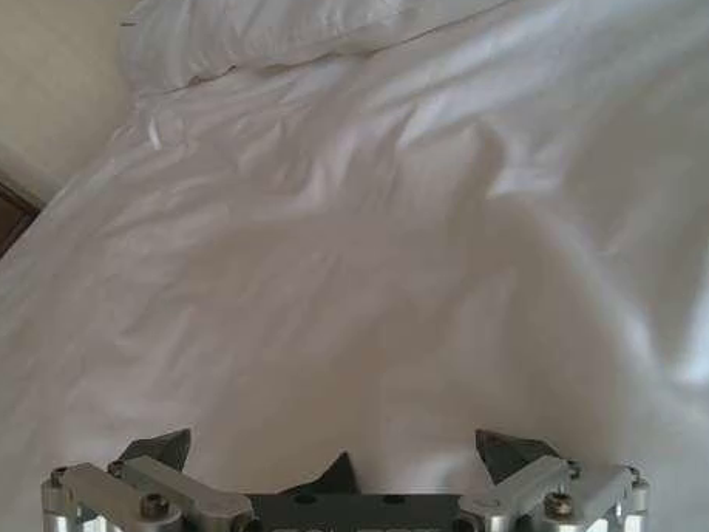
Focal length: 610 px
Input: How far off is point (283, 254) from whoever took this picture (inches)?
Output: 16.7 inches
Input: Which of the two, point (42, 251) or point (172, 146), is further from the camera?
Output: Point (42, 251)
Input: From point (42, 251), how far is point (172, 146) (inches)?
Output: 13.2 inches
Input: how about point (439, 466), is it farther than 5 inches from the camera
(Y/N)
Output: Y
